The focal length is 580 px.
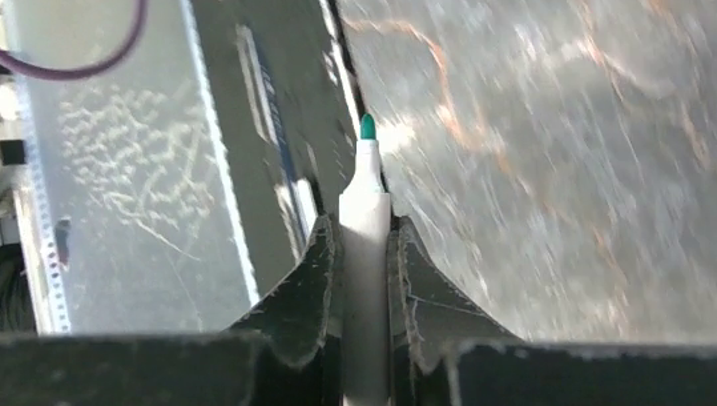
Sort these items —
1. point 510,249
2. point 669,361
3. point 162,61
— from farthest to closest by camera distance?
point 162,61, point 510,249, point 669,361

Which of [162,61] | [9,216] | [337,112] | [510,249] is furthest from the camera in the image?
[9,216]

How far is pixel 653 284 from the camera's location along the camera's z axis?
0.624ft

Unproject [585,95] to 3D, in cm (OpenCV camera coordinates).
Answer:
(8.0, -3.8, 19.8)

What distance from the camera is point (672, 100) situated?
0.178m

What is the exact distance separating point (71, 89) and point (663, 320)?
1.721ft

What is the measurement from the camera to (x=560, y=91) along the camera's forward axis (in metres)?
0.204

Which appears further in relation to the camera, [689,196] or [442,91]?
[442,91]

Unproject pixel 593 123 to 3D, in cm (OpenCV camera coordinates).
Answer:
(8.2, -2.8, 19.7)

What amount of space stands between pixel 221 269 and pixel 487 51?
0.233 metres

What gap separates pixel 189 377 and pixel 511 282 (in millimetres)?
209

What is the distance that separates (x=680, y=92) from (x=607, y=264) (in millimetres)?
63

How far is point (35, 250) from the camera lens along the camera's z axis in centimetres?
65.0

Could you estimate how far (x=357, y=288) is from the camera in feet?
0.330

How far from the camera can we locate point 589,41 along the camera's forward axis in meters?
0.194

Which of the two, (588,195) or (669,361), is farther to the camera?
(588,195)

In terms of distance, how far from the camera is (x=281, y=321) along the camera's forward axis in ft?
0.275

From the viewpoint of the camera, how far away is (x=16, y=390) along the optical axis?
1.34 inches

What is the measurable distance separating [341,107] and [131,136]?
239 millimetres

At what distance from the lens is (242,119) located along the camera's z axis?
13.51 inches

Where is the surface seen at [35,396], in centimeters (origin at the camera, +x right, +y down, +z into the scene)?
(-1.8, 1.1, 3.4)

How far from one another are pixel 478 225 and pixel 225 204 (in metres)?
0.186

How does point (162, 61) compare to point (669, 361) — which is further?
point (162, 61)
